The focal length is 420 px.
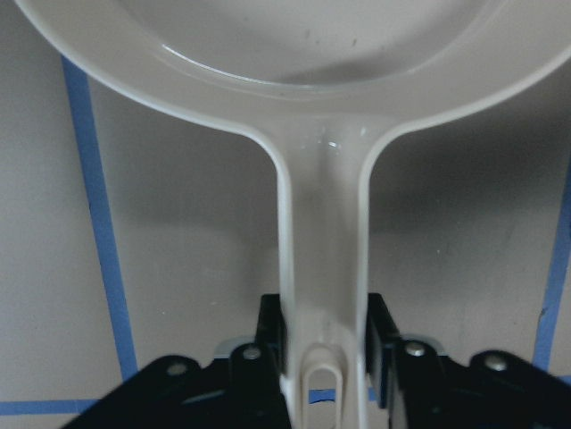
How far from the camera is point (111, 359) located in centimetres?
23.4

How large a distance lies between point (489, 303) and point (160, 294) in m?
0.179

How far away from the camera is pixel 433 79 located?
0.575ft

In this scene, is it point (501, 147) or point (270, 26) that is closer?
point (270, 26)

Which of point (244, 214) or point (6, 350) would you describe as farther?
point (6, 350)

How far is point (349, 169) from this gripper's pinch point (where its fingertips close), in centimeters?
5.6

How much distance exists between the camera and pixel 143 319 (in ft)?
0.743

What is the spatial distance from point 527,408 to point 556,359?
191 millimetres

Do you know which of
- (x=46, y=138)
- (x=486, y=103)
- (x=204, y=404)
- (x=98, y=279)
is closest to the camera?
(x=204, y=404)

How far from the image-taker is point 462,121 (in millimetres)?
199

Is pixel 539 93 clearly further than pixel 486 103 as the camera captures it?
Yes

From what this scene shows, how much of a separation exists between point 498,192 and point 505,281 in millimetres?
51

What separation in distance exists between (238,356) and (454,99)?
0.356 feet

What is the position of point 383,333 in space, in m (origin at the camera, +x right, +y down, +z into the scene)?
(0.026, 0.035, 0.123)

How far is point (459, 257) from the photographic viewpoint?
22.1 centimetres

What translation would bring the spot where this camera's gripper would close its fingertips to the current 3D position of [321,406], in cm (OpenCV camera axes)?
(0.5, 7.3, 8.2)

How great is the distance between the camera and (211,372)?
10.8cm

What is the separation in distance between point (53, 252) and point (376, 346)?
0.174 metres

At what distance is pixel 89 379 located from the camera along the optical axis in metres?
0.237

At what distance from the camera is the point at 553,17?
148 millimetres

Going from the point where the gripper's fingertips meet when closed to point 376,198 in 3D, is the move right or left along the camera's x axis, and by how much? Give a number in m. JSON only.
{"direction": "right", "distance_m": 0.031}

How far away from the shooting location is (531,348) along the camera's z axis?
0.786ft

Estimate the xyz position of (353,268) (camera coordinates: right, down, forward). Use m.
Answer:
(0.021, 0.019, 0.145)

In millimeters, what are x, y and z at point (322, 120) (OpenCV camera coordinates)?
(10, -33, 147)

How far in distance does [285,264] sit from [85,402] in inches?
7.03

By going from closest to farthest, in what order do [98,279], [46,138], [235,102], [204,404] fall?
[204,404]
[235,102]
[46,138]
[98,279]

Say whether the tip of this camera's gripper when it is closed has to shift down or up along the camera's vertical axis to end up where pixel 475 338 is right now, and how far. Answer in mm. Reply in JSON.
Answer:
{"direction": "down", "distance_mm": 32}
